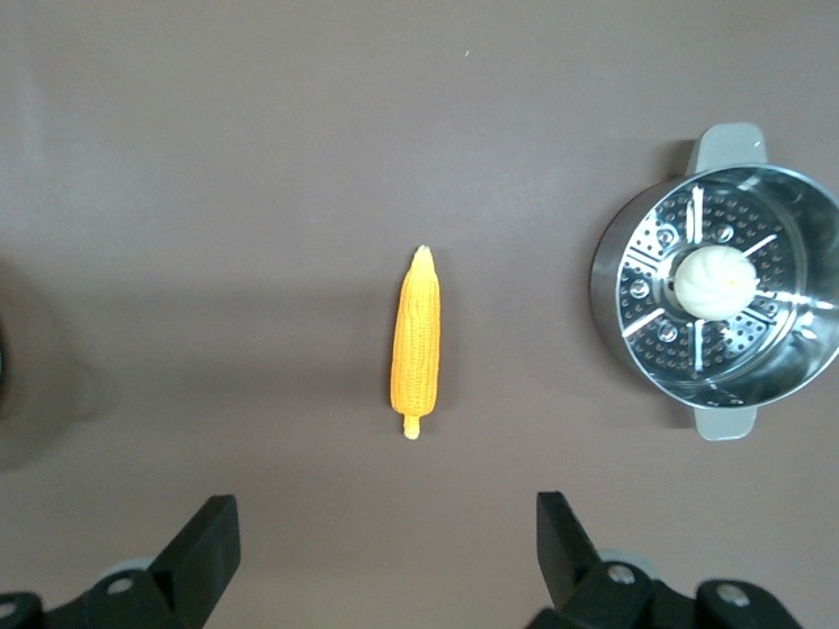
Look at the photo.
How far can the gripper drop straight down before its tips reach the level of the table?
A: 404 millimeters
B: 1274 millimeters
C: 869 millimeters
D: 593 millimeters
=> A
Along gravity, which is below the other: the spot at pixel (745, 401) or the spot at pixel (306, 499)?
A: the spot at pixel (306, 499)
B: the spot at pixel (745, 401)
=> A
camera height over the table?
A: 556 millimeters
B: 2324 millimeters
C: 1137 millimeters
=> A
